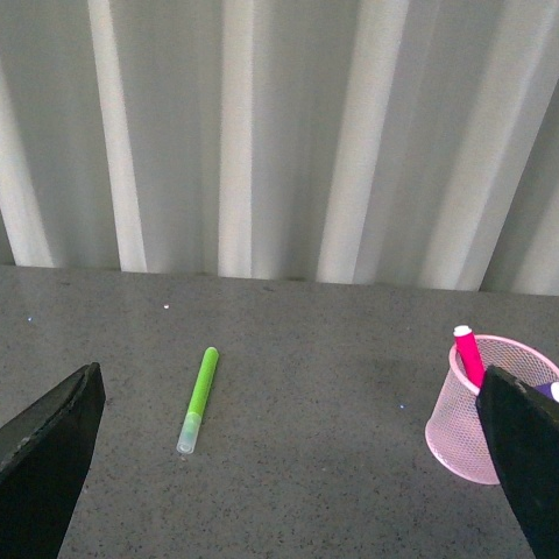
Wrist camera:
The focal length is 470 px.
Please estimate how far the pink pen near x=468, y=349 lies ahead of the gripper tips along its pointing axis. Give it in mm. Around 206 millimeters forward.
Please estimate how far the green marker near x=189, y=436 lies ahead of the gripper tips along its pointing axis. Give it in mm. Around 220 millimeters forward.
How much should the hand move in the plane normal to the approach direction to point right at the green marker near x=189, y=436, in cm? You'd move 5.9 centimeters left and 26.1 centimeters down.
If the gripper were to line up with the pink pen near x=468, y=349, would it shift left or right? Right, I think.
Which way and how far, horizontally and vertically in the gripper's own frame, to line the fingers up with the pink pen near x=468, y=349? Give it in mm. Move the gripper 165 millimeters right and 152 millimeters down.
